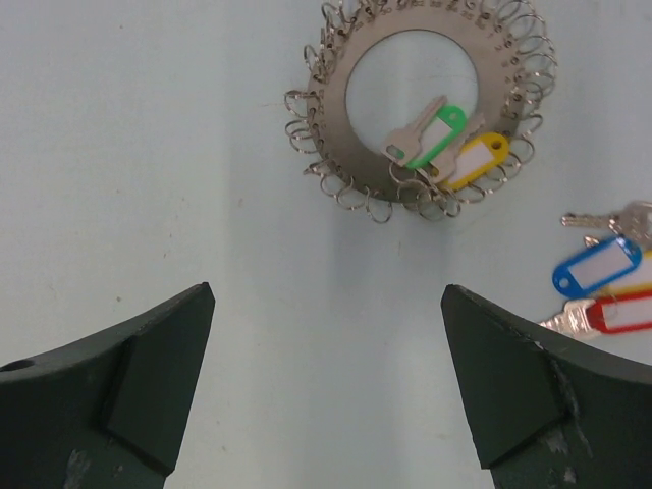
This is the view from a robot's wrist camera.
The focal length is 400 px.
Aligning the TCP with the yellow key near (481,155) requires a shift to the right.
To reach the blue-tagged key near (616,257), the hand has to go right.
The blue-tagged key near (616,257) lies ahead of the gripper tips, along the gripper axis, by 0.060 m.
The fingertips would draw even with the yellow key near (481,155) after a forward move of 0.119 m.
